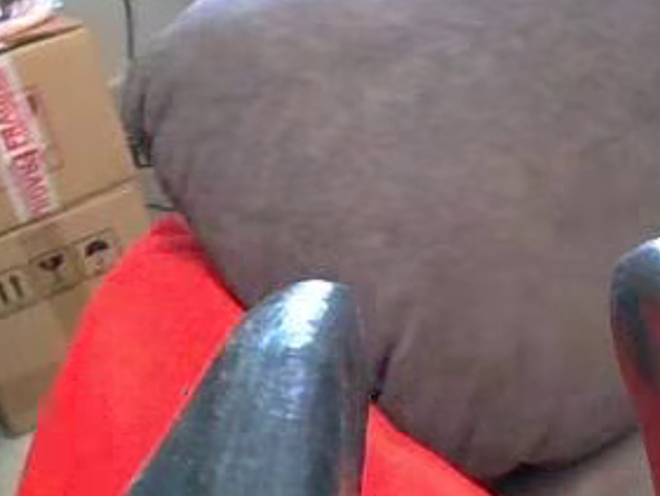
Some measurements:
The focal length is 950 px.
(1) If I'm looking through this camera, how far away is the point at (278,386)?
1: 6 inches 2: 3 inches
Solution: 2: 3 inches
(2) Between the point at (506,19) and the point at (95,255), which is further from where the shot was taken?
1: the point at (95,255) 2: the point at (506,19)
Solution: 1: the point at (95,255)
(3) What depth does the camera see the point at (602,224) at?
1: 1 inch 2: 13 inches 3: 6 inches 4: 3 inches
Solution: 2: 13 inches
